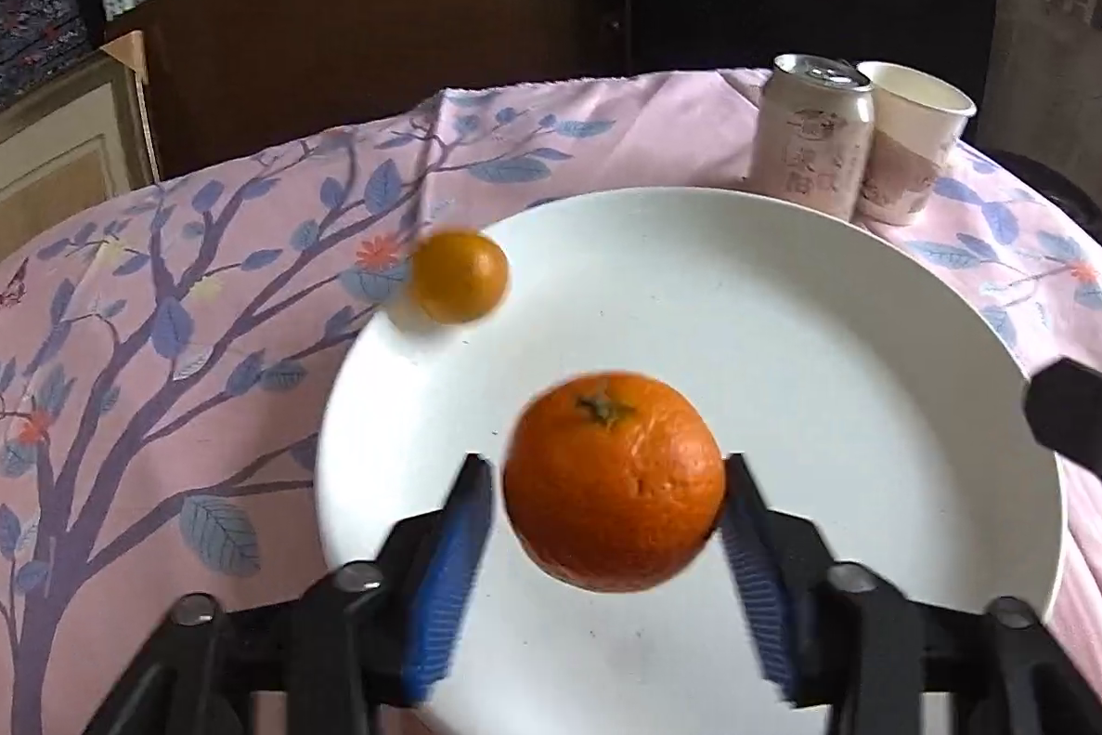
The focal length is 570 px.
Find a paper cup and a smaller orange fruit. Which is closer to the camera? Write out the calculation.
Paper cup: pixel (923, 117), depth ≈ 25.6 cm
Smaller orange fruit: pixel (459, 272), depth ≈ 19.8 cm
Comparison: 19.8 < 25.6
Answer: smaller orange fruit
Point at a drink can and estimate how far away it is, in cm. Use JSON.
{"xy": [814, 125], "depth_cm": 25.8}
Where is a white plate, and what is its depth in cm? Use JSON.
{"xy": [824, 356], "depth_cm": 22.9}
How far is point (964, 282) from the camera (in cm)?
26.7
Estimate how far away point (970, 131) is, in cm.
119.8
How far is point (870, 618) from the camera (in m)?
0.07
